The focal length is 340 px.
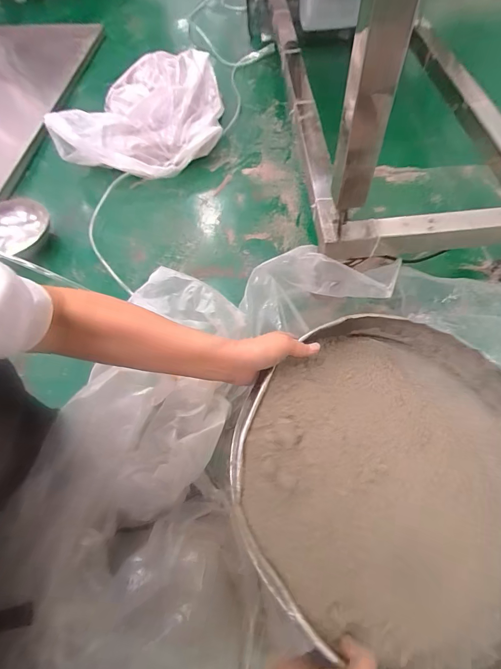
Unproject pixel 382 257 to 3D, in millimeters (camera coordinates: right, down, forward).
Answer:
(263, -151, 692)

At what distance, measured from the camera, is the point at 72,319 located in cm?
36.2

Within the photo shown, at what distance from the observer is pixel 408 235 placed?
637 millimetres

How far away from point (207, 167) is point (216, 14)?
182.3 centimetres

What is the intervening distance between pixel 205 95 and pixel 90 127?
366 mm

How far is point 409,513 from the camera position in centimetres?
36.8

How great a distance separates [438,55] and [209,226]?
0.837 meters

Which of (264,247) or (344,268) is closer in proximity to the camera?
(344,268)

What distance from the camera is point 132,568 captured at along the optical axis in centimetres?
40.4

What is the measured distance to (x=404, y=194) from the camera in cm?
97.7

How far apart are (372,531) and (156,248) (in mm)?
770

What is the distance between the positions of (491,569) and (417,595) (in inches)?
3.88

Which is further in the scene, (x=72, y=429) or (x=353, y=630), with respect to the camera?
(x=72, y=429)

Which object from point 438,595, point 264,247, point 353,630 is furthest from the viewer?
point 264,247

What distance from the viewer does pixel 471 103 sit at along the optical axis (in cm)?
84.6

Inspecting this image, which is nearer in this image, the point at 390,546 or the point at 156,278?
the point at 390,546

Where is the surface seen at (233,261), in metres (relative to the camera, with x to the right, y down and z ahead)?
(-0.041, -0.172, 0.839)

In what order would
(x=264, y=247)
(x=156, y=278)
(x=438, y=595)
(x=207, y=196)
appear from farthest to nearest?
1. (x=207, y=196)
2. (x=264, y=247)
3. (x=156, y=278)
4. (x=438, y=595)

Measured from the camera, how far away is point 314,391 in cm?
43.4

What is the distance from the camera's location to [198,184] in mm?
1018

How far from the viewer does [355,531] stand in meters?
0.349

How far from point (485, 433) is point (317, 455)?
264 millimetres

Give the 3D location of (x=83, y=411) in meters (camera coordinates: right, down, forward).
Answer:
(-0.235, 0.109, 0.481)
